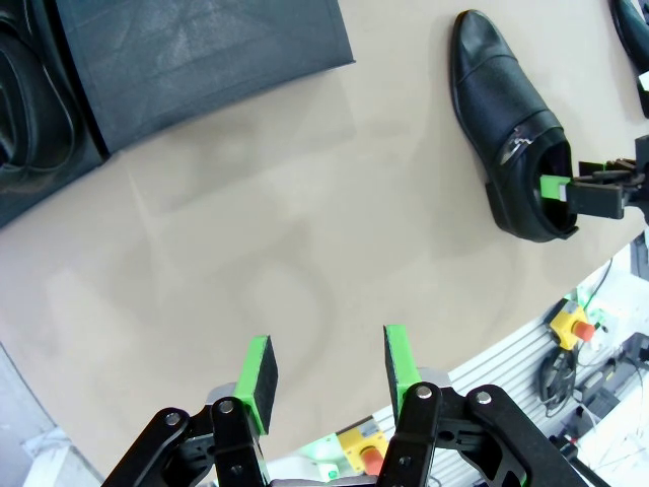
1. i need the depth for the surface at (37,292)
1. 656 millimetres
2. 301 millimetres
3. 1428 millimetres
2. 301 millimetres
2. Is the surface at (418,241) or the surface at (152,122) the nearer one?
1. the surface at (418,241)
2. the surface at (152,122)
2. the surface at (152,122)
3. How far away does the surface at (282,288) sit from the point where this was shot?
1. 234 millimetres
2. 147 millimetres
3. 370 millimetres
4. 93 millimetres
3. 370 millimetres
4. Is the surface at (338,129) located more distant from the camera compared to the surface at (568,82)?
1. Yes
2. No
2. No
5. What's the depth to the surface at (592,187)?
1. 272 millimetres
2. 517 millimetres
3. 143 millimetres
1. 272 millimetres
